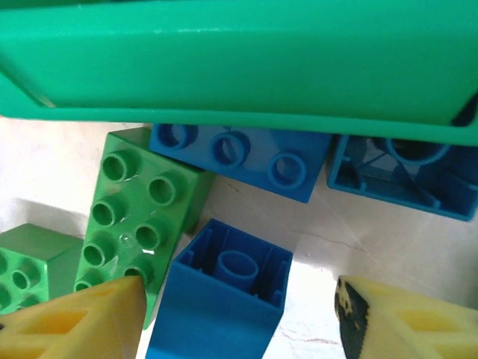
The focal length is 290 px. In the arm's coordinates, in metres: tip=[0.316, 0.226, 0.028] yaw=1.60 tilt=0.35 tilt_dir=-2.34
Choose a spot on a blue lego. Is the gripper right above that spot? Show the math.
Blue lego: at (221, 310)
Where the gripper would land: (240, 291)
Offset right in the image ≈ -0.001 m
Offset up in the image ≈ 0.005 m, after correcting for the viewing angle (in raw pixels, the point is below the landing spot)
Image right, in the arm's axes = (cos(yaw), sin(yaw)) = (cos(1.60), sin(1.60)) = (-0.029, 1.000)
Image up, in the arm's axes = (-sin(yaw), cos(yaw)) = (-1.000, -0.029)
Move = offset right · image right + offset up · image up = -0.001 · (-0.029, 1.000) + 0.005 · (-1.000, -0.029) = (-0.005, -0.001) m
Target = tip + move = (0.316, 0.226) + (-0.005, -0.001) = (0.311, 0.225) m
Length of the move = √((-0.005)² + (-0.001)²) = 0.005 m
Lined up (within 0.02 m)? 0.005 < 0.02, so yes
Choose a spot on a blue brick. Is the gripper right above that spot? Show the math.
Blue brick: at (430, 177)
Where the gripper would land: (240, 291)
Offset right in the image ≈ 0.051 m
Offset up in the image ≈ 0.038 m
Image right, in the arm's axes = (cos(yaw), sin(yaw)) = (cos(1.60), sin(1.60)) = (-0.029, 1.000)
Image up, in the arm's axes = (-sin(yaw), cos(yaw)) = (-1.000, -0.029)
Move = offset right · image right + offset up · image up = 0.051 · (-0.029, 1.000) + 0.038 · (-1.000, -0.029) = (-0.039, 0.050) m
Target = tip + move = (0.316, 0.226) + (-0.039, 0.050) = (0.277, 0.276) m
Length of the move = √((-0.039)² + 0.050²) = 0.063 m
Lined up (within 0.02 m)? 0.063 ≥ 0.02, so no
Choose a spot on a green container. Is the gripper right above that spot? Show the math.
Green container: at (370, 67)
Where the gripper would land: (240, 291)
Offset right in the image ≈ 0.029 m
Offset up in the image ≈ 0.061 m
Image right, in the arm's axes = (cos(yaw), sin(yaw)) = (cos(1.60), sin(1.60)) = (-0.029, 1.000)
Image up, in the arm's axes = (-sin(yaw), cos(yaw)) = (-1.000, -0.029)
Move = offset right · image right + offset up · image up = 0.029 · (-0.029, 1.000) + 0.061 · (-1.000, -0.029) = (-0.062, 0.027) m
Target = tip + move = (0.316, 0.226) + (-0.062, 0.027) = (0.254, 0.253) m
Length of the move = √((-0.062)² + 0.027²) = 0.068 m
Lined up (within 0.02 m)? 0.068 ≥ 0.02, so no
